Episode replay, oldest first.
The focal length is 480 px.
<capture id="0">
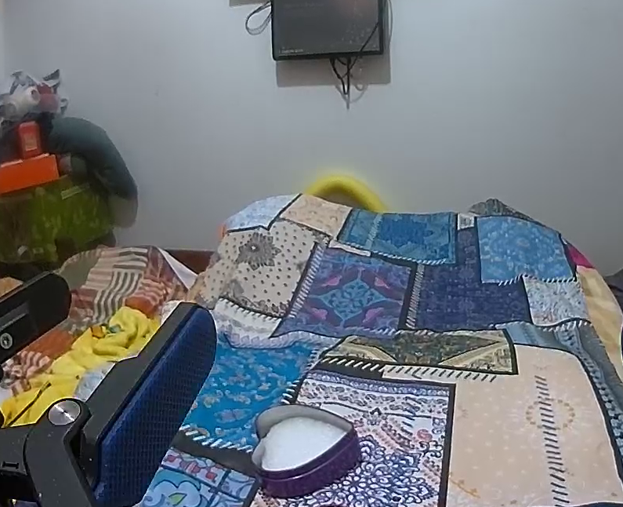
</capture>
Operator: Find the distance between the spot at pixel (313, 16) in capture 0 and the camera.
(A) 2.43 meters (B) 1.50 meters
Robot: (B) 1.50 meters
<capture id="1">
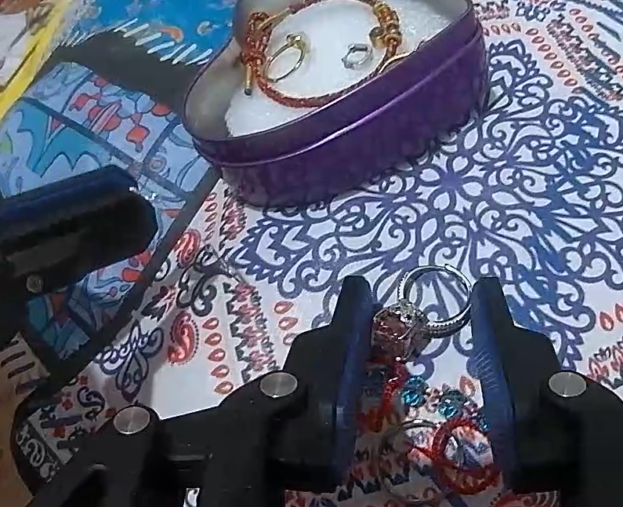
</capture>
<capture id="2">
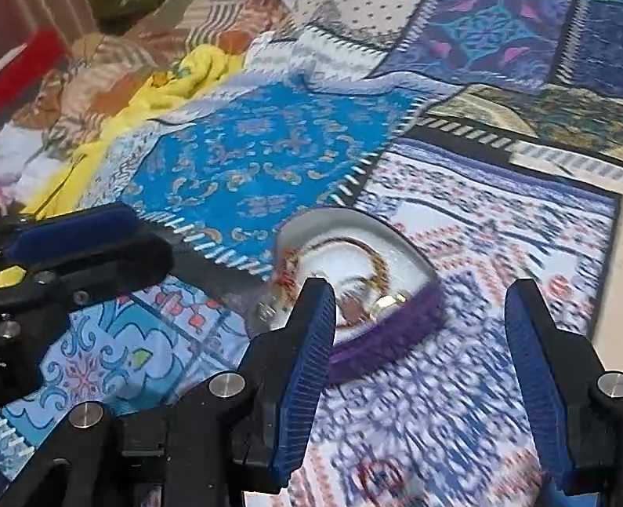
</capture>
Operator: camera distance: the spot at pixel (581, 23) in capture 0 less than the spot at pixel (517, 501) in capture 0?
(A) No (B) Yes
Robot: (A) No
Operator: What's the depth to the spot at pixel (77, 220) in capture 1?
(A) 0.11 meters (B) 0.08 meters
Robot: (A) 0.11 meters
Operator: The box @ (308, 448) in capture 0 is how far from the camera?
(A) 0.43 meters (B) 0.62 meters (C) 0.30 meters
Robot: (A) 0.43 meters
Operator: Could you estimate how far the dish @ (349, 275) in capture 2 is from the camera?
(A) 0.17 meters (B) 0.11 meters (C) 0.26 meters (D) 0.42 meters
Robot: (C) 0.26 meters
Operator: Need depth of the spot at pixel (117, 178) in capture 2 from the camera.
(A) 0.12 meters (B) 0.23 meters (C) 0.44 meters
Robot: (C) 0.44 meters
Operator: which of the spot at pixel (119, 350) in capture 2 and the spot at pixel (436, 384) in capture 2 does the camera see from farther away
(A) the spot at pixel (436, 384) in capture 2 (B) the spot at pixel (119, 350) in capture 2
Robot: (B) the spot at pixel (119, 350) in capture 2
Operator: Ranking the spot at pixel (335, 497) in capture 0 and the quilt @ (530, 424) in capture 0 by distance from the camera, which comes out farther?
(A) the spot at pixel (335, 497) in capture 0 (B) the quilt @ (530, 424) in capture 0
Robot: (B) the quilt @ (530, 424) in capture 0
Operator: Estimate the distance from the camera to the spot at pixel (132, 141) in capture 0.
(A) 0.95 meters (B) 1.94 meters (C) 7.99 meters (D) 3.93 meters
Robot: (B) 1.94 meters
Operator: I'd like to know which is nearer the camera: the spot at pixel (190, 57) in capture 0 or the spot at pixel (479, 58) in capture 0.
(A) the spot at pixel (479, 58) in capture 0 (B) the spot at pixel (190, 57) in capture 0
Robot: (A) the spot at pixel (479, 58) in capture 0
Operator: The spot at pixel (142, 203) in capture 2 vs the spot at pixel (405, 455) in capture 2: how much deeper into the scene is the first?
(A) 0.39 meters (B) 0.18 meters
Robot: (B) 0.18 meters
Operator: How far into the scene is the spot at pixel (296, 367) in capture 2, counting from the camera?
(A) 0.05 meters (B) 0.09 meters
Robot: (B) 0.09 meters
